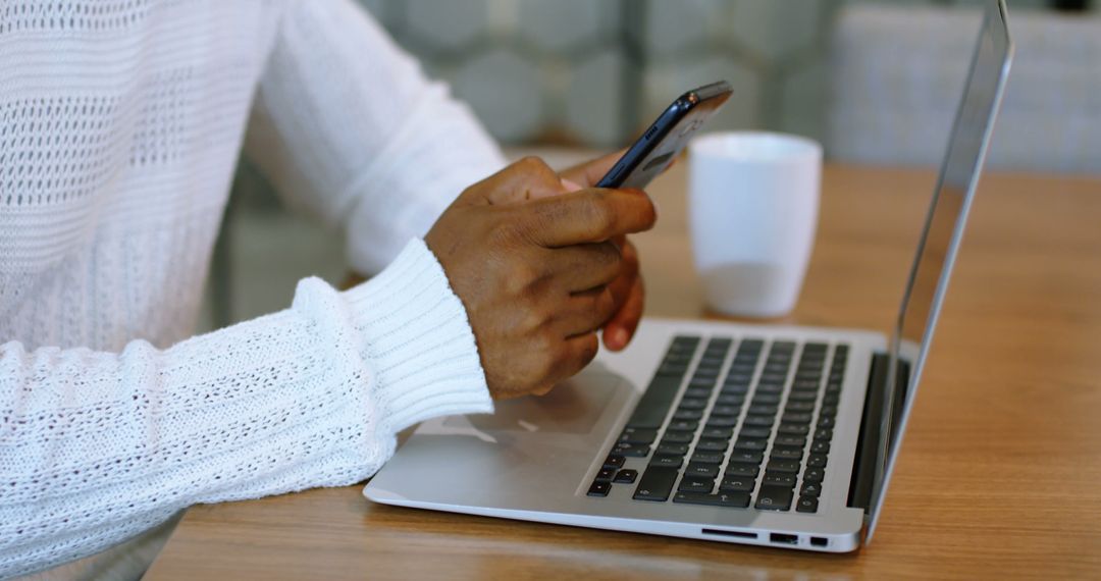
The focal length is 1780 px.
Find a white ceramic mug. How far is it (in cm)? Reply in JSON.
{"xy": [752, 218], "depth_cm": 106.4}
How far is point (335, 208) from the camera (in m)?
1.210
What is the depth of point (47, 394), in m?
0.786
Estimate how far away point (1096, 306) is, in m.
1.099
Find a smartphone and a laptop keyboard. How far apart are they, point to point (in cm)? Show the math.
Smartphone: at (666, 137), depth ≈ 82.6 cm
Laptop keyboard: at (733, 425), depth ≈ 85.7 cm
Offset across the image ≈ 14.0 cm
Depth offset = 85.7 − 82.6 = 3.1 cm
Distance = √(offset across the image² + depth offset²) = √(14.0² + 3.1²) = 14.3 cm
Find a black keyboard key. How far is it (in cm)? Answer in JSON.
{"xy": [715, 498], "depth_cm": 77.0}
